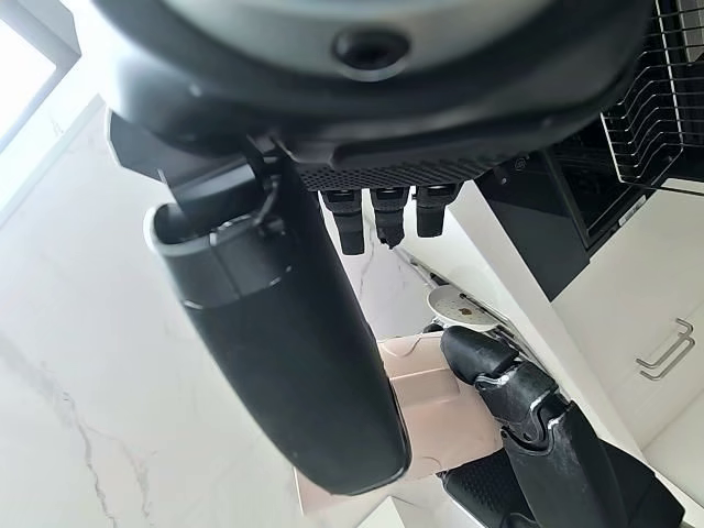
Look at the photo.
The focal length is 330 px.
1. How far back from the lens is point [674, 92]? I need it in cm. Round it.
Looks like 41 centimetres.
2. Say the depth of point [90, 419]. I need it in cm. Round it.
It's 72 centimetres away.
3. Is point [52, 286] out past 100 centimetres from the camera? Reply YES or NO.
NO.
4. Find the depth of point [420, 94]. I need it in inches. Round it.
The depth is 2 inches.
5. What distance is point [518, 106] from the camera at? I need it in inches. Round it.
Approximately 2 inches.
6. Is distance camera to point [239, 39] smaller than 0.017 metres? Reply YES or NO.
NO.
